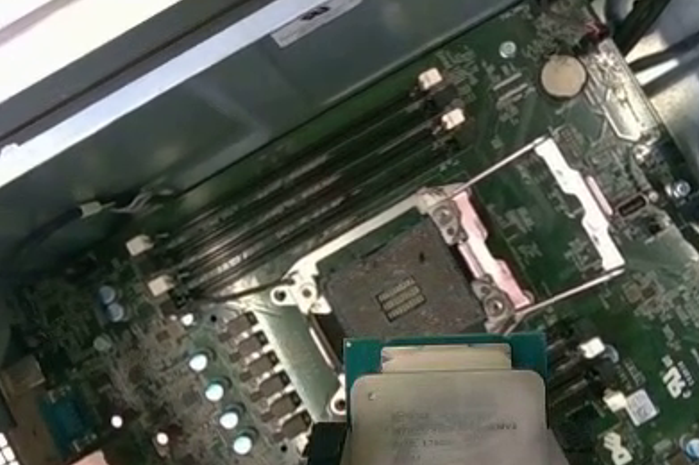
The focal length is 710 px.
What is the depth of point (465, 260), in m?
0.315
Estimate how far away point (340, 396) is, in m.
0.316
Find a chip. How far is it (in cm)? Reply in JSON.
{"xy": [404, 288], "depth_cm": 31.7}
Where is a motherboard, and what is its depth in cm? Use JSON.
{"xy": [505, 188], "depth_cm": 32.2}
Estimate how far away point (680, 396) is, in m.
0.314
